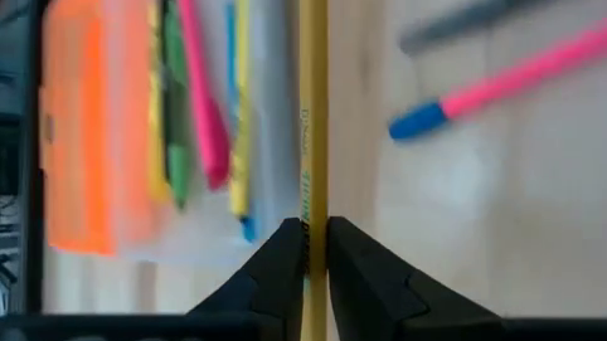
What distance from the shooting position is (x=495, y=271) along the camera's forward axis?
0.508ft

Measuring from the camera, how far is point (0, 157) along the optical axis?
2.31m

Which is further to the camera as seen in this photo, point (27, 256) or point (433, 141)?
point (27, 256)

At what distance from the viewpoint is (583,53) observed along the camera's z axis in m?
0.13

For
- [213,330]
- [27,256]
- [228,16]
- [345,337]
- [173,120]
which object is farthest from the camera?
[27,256]

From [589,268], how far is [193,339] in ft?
0.48

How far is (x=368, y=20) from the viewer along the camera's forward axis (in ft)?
0.62

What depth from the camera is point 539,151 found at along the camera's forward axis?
0.480 feet

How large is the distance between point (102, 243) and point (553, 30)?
306mm

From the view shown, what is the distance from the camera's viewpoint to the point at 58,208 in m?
0.35

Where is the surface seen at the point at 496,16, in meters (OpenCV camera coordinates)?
(0.071, -0.057, 0.153)

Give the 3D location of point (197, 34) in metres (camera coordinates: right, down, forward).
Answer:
(-0.067, -0.085, 0.251)

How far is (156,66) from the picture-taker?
266 mm

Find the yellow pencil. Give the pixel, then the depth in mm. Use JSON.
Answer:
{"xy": [312, 126], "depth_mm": 98}

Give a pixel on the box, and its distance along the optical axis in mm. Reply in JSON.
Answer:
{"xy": [192, 101], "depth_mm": 252}

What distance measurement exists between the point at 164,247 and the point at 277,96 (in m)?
0.12

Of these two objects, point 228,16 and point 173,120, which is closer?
point 228,16

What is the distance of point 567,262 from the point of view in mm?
141

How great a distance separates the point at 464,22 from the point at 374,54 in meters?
0.04
